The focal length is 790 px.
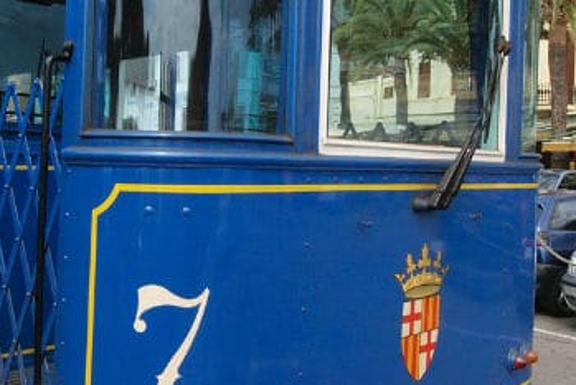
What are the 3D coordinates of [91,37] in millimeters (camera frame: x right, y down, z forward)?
(-534, -421, 2090)

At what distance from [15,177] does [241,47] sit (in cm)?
135

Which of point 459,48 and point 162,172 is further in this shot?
point 459,48

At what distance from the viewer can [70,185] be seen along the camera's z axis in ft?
6.96

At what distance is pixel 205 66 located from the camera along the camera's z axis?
2.11 meters

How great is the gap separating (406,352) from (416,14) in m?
1.18

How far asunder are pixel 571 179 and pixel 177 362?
1670cm

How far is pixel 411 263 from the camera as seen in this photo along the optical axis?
276cm

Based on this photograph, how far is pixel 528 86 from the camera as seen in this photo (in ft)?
11.7

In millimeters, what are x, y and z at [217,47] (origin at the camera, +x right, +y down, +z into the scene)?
(-194, -396, 2126)

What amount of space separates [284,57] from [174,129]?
41cm

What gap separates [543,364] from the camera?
7466 millimetres

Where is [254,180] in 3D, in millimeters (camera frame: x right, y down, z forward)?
(-90, -33, 2115)

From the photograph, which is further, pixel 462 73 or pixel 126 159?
pixel 462 73

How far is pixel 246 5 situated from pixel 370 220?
2.60 ft

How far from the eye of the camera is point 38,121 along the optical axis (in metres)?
3.65

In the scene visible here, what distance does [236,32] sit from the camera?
2166 mm

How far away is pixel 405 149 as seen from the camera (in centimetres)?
278

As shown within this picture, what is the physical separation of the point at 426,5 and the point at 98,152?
145 centimetres

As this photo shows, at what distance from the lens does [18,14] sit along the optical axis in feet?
12.4
